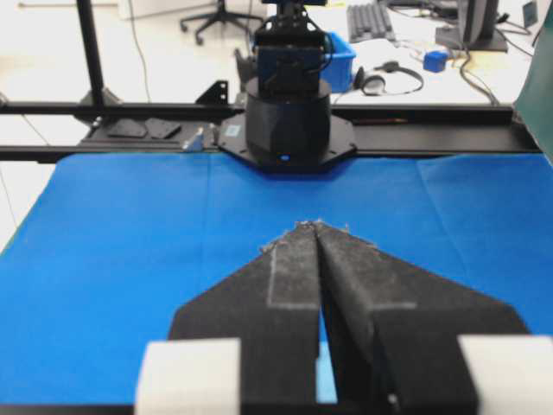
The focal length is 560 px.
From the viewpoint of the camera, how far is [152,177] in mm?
758

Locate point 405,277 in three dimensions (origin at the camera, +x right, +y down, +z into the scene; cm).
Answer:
(2.5, 1.2, 10.4)

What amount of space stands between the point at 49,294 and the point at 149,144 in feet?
1.165

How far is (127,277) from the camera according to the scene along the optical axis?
0.575m

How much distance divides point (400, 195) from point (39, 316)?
449 millimetres

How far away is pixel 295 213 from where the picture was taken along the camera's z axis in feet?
2.253

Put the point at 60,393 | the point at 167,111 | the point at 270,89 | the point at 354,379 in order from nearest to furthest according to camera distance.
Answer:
the point at 354,379 < the point at 60,393 < the point at 270,89 < the point at 167,111

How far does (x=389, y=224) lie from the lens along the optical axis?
669mm

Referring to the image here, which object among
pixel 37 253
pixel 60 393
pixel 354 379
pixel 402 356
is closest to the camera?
pixel 402 356

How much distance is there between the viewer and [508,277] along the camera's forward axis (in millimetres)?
585

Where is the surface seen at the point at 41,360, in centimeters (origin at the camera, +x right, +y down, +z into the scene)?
(-19.7, 12.3, 47.9)

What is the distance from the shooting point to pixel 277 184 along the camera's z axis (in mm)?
749

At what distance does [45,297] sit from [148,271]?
0.101 meters

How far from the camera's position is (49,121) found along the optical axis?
0.945 m

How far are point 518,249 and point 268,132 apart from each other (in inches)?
14.05

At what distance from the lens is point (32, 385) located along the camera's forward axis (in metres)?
0.456

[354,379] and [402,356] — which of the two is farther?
[354,379]

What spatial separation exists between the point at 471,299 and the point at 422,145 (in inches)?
31.57

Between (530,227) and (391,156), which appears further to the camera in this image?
(391,156)

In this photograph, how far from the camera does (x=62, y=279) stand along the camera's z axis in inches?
22.49

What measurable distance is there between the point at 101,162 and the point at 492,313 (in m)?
0.764

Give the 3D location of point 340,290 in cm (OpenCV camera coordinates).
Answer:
(1.4, 1.6, 12.0)

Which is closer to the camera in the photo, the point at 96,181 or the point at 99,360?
the point at 99,360
